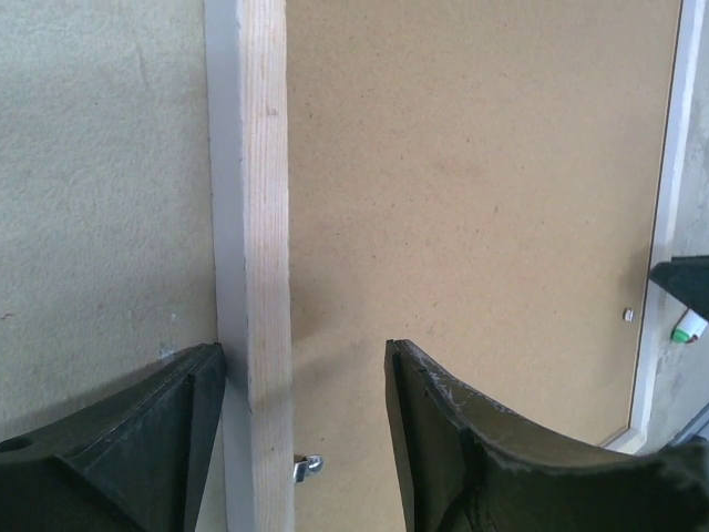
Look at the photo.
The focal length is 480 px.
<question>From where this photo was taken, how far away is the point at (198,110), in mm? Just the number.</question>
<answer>137</answer>
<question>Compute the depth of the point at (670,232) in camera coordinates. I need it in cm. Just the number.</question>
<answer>38.3</answer>
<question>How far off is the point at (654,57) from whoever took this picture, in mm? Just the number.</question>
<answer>322</answer>
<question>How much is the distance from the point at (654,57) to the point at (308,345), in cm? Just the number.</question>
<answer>31.0</answer>
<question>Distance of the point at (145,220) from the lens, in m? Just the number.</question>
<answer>0.131</answer>
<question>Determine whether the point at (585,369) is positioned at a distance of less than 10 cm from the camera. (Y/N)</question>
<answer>N</answer>
